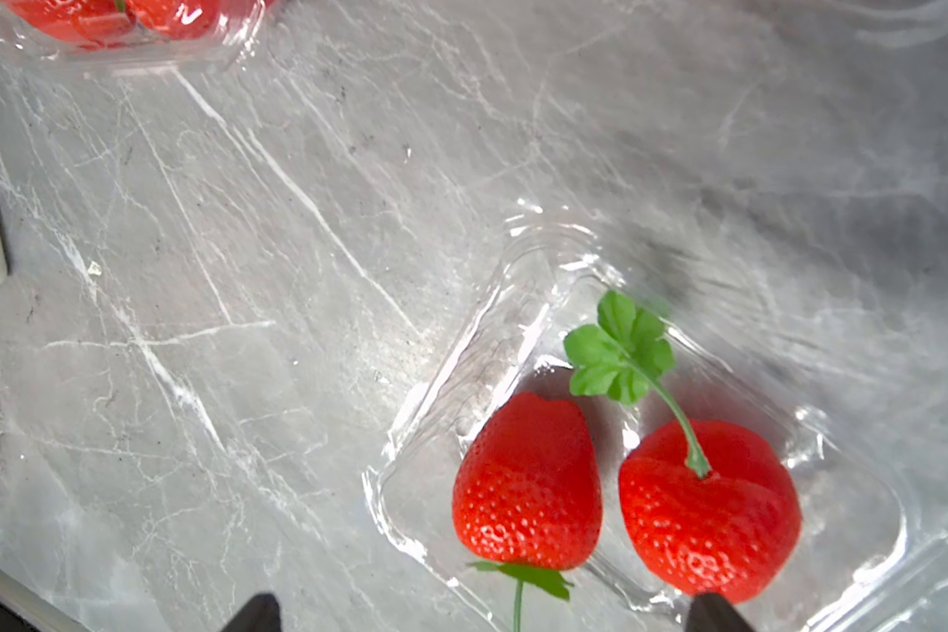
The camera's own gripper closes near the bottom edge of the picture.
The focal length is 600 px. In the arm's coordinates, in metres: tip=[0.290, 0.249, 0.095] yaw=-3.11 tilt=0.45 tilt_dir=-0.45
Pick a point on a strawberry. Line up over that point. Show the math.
Strawberry: pixel (524, 504)
Where the gripper would land: (605, 406)
Gap right in the image ≈ -0.012 m
Gap up in the image ≈ -0.013 m
Image right, in the arm's axes = (cos(yaw), sin(yaw)) = (cos(-3.11), sin(-3.11)) = (-1.000, -0.032)
Image up, in the arm's axes = (-sin(yaw), cos(yaw)) = (0.032, -1.000)
Move = gap right · image right + gap up · image up = -0.012 · (-1.000, -0.032) + (-0.013) · (0.032, -1.000) = (0.012, 0.013) m
New position = tip + move = (0.290, 0.249) + (0.012, 0.013) = (0.302, 0.262) m
Length of the move = √(0.012² + 0.013²) = 0.018 m
Lined up before the move (within 0.02 m)? 0.018 < 0.02, so yes
